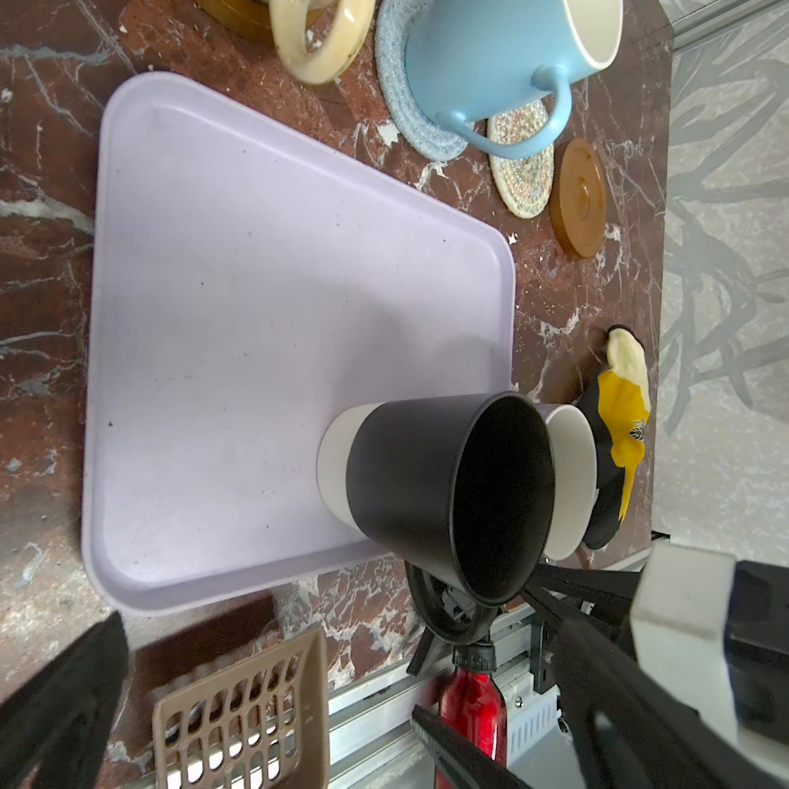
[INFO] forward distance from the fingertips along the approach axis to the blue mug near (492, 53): 235 mm
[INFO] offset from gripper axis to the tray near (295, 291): left: 21 mm; up: 24 mm
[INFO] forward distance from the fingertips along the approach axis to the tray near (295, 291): 183 mm
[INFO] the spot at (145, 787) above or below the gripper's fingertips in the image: below
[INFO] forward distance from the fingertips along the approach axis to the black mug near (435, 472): 86 mm
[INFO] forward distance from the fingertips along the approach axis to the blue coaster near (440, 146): 295 mm
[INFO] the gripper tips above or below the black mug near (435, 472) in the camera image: below
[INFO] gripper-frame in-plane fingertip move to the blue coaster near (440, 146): right: 77 mm; up: 93 mm
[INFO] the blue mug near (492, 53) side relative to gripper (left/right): right
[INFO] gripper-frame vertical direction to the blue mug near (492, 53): up
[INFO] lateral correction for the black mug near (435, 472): right
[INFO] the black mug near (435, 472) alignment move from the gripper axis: right: 41 mm; down: 20 mm
